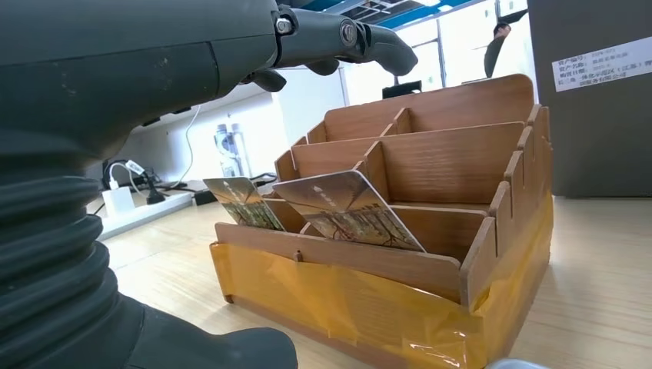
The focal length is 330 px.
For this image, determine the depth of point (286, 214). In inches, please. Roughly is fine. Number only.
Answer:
8
